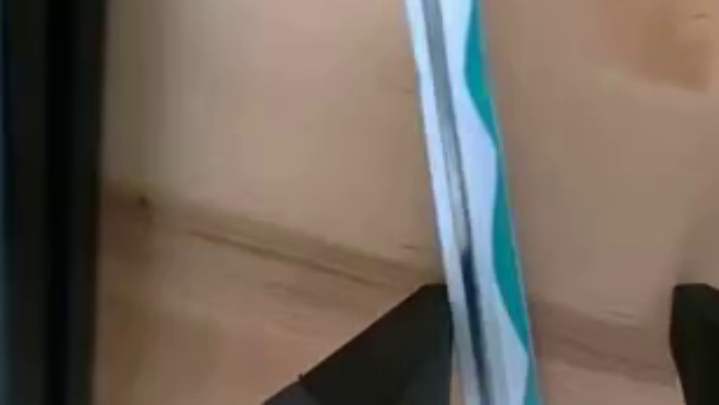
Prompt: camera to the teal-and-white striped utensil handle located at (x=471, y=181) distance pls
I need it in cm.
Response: 9.8

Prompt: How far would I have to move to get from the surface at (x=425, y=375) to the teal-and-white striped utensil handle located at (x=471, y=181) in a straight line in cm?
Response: 2.7

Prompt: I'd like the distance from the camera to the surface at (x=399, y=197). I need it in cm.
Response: 10.5

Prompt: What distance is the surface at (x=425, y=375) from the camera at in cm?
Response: 8.3

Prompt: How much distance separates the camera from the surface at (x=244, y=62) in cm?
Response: 10.2

